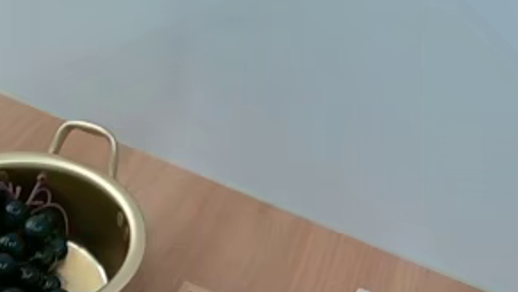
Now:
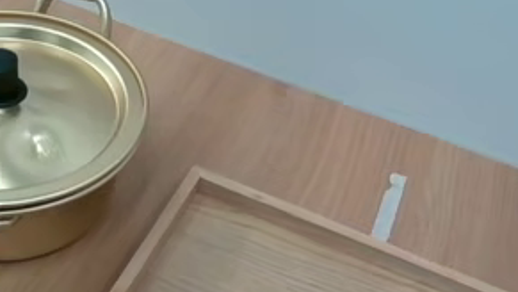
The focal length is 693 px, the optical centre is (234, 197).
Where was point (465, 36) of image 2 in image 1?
[421, 173]
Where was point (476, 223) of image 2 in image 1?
out of view
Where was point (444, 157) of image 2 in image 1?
[404, 274]
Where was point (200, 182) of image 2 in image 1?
out of view
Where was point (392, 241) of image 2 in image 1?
out of view
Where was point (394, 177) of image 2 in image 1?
out of view
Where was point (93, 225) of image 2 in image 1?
out of view
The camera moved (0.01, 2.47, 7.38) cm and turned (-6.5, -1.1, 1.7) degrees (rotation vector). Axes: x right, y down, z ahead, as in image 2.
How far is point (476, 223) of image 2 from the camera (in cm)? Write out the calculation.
Match in image 1: out of view, so can't triangulate
Depth ≈ 48.7 cm
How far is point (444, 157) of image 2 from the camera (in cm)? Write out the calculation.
Match in image 1: (404, 274)
Lens distortion: small
Corrected for the turn = (404, 274) rotated by (6.5, 1.1, -1.7) degrees = (418, 190)
Parallax in y = 190 - 157 = 33 px
Pixels from centre = 190 - 197 = -7 px
Depth = (focal length · move down - pixels from centre · move ahead) / parallax = (693 · 2.47 - (-7) · 7.38) / 33 = (1711.71 - (-51.66)) / 33 = 1763.37 / 33 = 53.4 cm
